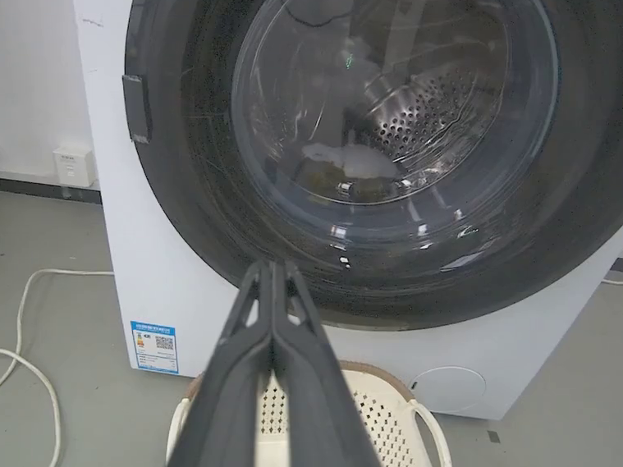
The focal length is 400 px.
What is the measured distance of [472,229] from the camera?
44.4cm

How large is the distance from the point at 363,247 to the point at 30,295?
0.726 meters

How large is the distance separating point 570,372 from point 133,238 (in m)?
0.848

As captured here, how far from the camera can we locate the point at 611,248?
0.473 metres

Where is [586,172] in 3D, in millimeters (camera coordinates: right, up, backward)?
(248, 55, -381)

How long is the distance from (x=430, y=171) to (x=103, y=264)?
2.496 feet

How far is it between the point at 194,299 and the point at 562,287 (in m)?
0.469

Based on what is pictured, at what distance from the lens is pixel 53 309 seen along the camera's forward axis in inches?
29.99

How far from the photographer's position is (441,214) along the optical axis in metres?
0.478

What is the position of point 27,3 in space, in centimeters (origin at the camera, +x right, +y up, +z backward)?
(-64.7, 52.7, -85.8)

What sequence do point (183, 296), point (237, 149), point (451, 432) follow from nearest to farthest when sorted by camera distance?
point (237, 149), point (183, 296), point (451, 432)

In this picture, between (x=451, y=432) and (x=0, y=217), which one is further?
(x=0, y=217)

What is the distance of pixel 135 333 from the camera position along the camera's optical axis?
58.7cm

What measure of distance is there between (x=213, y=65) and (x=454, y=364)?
0.507 m

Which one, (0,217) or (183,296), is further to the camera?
(0,217)

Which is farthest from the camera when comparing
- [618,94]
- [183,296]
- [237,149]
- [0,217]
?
[0,217]

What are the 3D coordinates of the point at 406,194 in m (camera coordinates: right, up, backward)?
(0.109, 0.045, -0.481)

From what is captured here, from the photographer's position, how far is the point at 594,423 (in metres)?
0.718

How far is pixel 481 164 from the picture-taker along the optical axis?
0.459 meters

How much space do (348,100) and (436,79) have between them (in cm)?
8.8

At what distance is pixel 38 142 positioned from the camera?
1.040 meters

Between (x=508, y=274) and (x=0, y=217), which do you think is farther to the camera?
(x=0, y=217)

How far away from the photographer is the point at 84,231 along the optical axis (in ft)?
3.293
